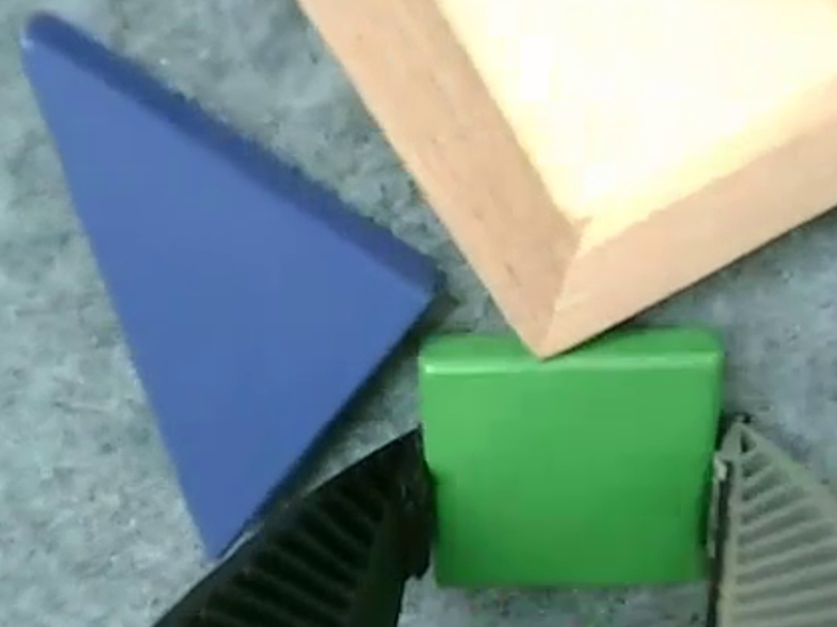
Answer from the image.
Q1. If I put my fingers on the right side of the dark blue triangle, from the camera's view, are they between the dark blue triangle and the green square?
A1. yes

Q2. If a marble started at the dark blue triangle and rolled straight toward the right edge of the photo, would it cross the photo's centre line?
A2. yes

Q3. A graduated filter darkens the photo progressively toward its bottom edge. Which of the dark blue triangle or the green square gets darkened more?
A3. the green square

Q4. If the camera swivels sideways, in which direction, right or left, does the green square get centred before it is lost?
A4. right

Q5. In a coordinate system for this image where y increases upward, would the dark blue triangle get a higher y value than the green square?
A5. yes

